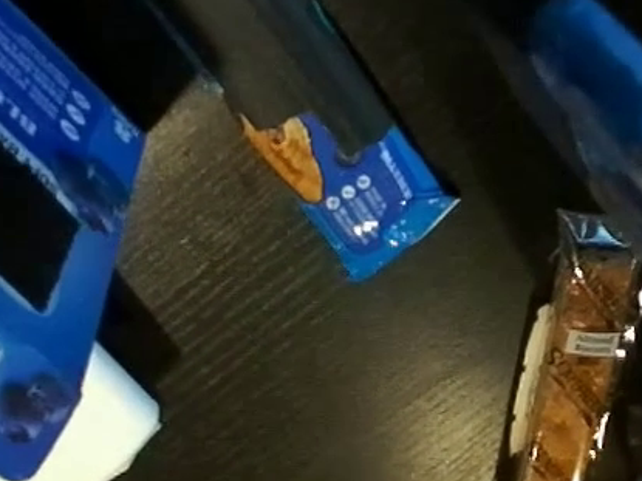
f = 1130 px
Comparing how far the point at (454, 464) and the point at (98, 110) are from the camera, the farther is the point at (454, 464).
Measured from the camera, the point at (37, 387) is 25.8 centimeters away.
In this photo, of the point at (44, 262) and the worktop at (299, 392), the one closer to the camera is the point at (44, 262).
